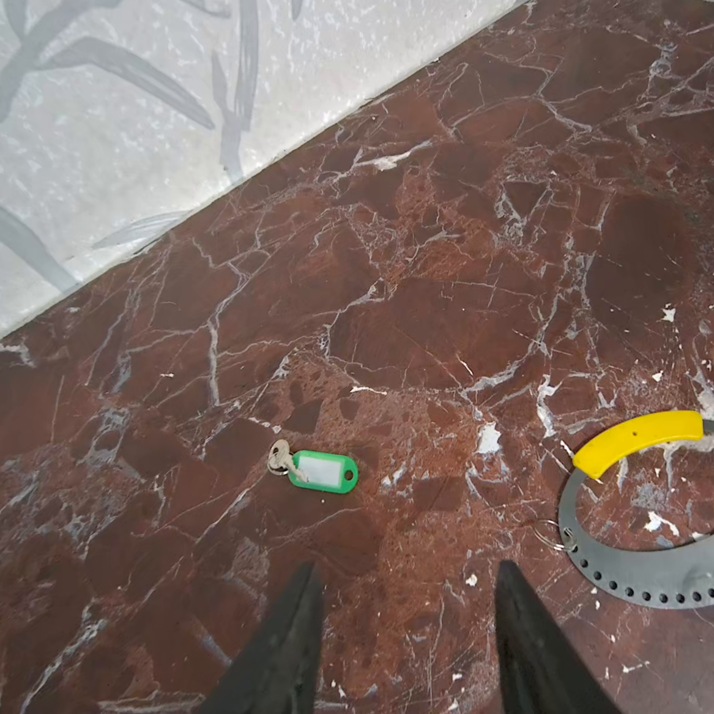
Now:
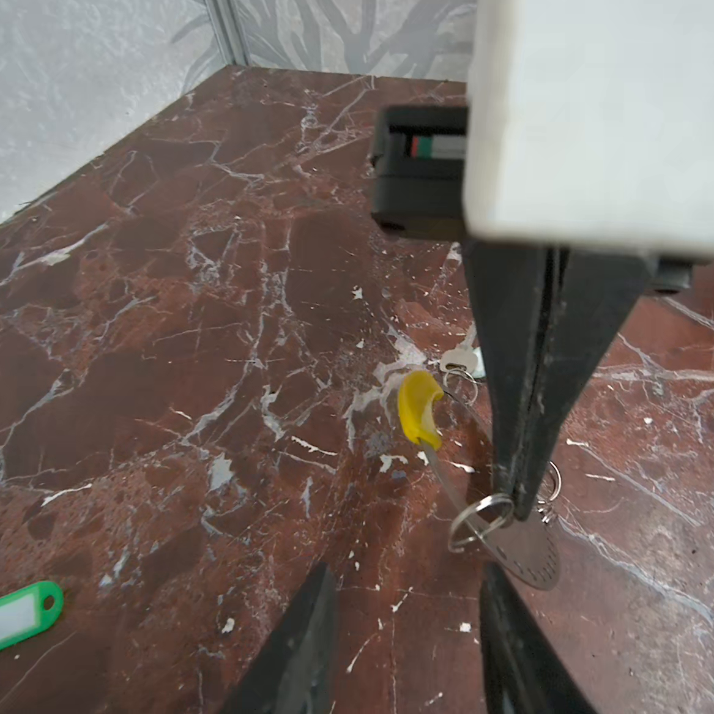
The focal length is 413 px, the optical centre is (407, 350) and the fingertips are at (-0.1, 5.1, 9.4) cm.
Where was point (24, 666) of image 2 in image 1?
[326, 511]
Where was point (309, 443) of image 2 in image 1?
[577, 457]
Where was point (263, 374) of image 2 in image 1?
[545, 361]
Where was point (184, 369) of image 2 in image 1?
[474, 322]
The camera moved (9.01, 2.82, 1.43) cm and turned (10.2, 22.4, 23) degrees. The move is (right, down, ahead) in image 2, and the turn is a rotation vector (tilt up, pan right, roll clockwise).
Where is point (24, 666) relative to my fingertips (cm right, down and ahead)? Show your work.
Match in image 1: (326, 511)
Lens distortion: small
Corrected for the turn = (326, 511) rotated by (-10.2, -22.4, -23) degrees = (231, 695)
Shift in x = 231 - 24 = 207 px
Pixels from centre = 231 - 407 = -176 px
Depth = (focal length · move right - pixels from centre · move ahead) / shift = (413 · 9.01 - (-176) · 1.43) / 207 = (3721.13 - (-251.68)) / 207 = 3972.81 / 207 = 19.2 cm
Right of the camera ≈ -17.9 cm
Down from the camera ≈ 13.8 cm
Offset = (right, down, depth) - fingertips = (-17.9, 13.8, 19.2) - (-0.1, 5.1, 9.4) = (-17.8, 8.7, 9.8) cm
Between the fingers? no
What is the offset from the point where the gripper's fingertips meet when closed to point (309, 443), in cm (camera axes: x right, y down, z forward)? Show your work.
Match in image 1: (577, 457)
Lens distortion: small
Corrected for the turn = (577, 457) rotated by (-10.2, -22.4, -23) degrees = (455, 482)
Shift in x = 455 - 309 = 146 px
Pixels from centre = 455 - 407 = 48 px
Depth = (focal length · move right - pixels from centre · move ahead) / shift = (413 · 9.01 - 48 · 1.43) / 146 = (3721.13 - 68.64) / 146 = 3652.49 / 146 = 25.0 cm
Right of the camera ≈ -5.9 cm
Down from the camera ≈ 5.3 cm
Offset = (right, down, depth) - fingertips = (-5.9, 5.3, 25.0) - (-0.1, 5.1, 9.4) = (-5.8, 0.2, 15.6) cm
Between the fingers? no
